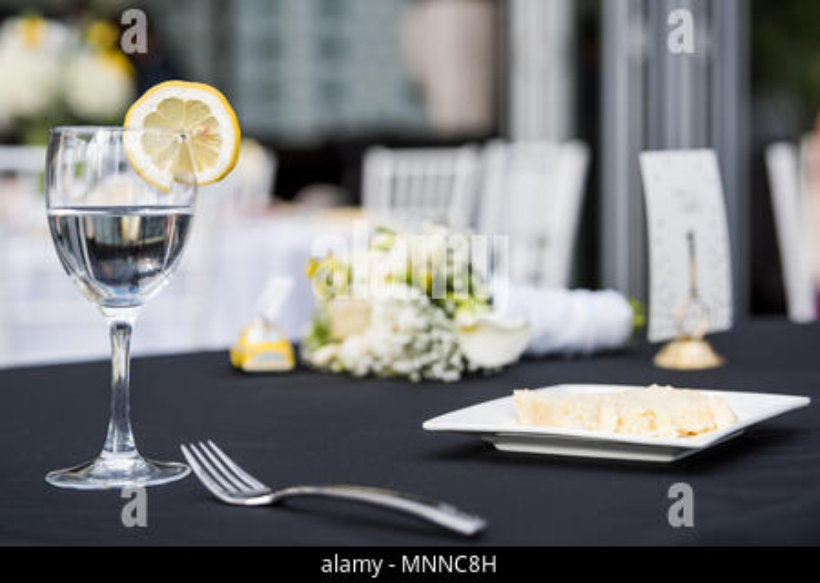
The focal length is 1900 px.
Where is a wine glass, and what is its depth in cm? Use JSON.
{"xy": [115, 268], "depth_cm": 100.8}
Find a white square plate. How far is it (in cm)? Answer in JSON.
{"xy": [602, 443], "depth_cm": 102.7}
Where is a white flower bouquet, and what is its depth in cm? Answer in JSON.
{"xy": [401, 308], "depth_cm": 135.4}
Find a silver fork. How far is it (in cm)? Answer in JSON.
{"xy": [261, 496], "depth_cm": 95.1}
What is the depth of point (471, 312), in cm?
135.4
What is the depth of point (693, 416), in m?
1.022
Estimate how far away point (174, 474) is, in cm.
101.3
